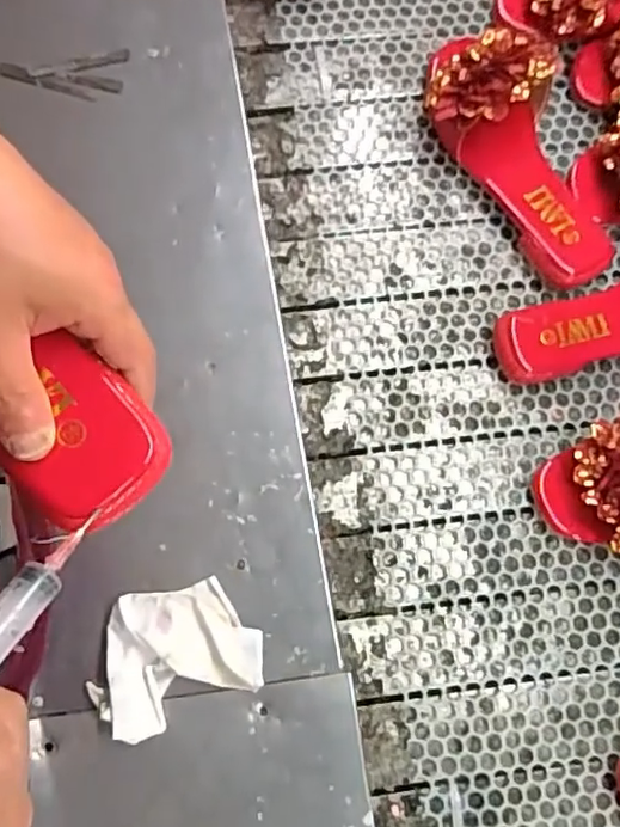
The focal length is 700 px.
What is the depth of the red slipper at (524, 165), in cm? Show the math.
Opposite edges: (440, 47), (605, 269)
Actual size across the view ≈ 23.9 cm
Size in pixels = √((605 − 440)² + (269 − 47)²) = 277 px
Depth = focal length × actual size / size in pixels = 700 × 23.9 / 277 = 60.4 cm
